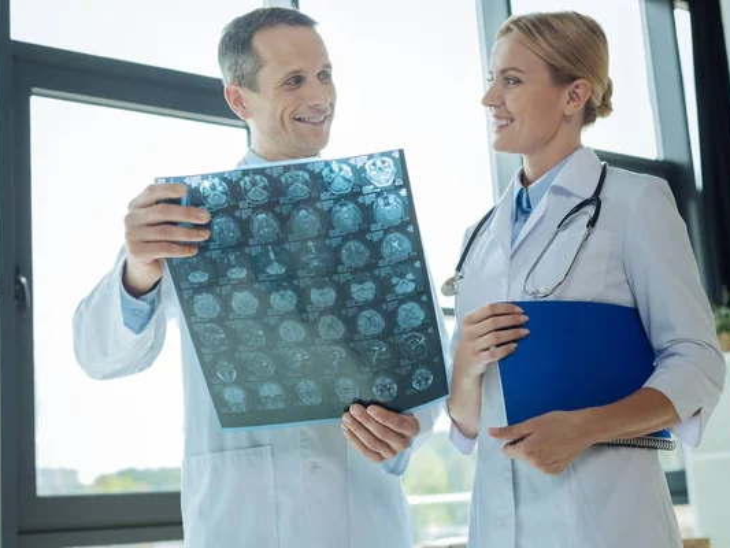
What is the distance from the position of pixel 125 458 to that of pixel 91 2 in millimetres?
1314

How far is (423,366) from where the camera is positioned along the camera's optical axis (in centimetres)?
136

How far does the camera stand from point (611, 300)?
4.54 ft

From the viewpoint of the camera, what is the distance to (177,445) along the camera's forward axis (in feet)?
9.33

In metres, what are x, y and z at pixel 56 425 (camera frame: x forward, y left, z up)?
(2.64, 0.81, -0.40)

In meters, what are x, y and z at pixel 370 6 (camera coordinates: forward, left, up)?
(3.63, -0.02, 0.96)

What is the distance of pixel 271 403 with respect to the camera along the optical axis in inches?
56.0

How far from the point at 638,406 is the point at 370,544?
0.48 meters

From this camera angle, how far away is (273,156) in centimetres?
178

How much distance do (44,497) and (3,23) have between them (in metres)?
1.24

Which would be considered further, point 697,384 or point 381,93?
point 381,93

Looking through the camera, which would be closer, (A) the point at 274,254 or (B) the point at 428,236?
(A) the point at 274,254

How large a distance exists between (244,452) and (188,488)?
0.11 meters

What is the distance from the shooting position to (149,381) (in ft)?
9.21

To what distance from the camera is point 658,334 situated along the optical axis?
1355 mm

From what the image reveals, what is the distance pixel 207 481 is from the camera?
1.54 meters

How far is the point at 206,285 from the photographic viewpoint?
1383 mm

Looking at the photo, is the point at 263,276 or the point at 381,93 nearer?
the point at 263,276

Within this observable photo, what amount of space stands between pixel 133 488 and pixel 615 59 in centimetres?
302

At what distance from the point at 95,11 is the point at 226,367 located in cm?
187

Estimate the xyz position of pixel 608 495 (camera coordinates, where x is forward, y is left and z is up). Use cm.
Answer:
(133, -32, -29)
